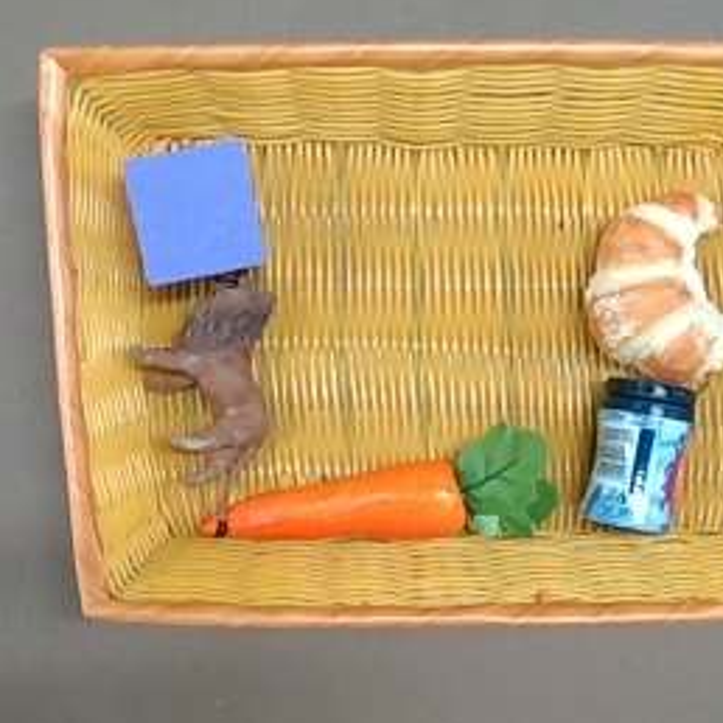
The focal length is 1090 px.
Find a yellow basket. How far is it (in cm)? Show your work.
Pixel: (441, 183)
Opposite edges: (444, 43), (452, 623)
Size in the image = √((452 - 444)² + (623 - 43)²) = 580 px
Actual size ≈ 28.4 cm
Distance = focal length × actual size / size in the image = 1090 × 28.4 / 580 = 53.4 cm
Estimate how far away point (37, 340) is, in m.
0.594
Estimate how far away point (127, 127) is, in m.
0.554
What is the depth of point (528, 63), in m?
0.516
